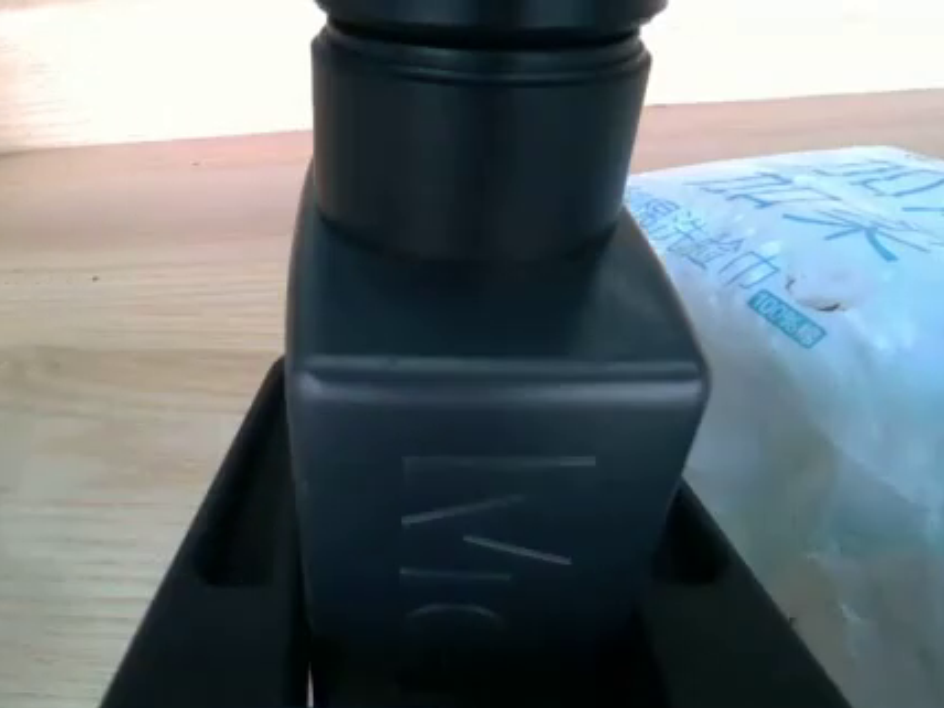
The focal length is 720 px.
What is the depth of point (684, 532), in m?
0.089
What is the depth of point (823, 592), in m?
0.103
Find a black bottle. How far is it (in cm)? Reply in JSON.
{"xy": [499, 371], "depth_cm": 5.9}
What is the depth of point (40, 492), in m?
0.198
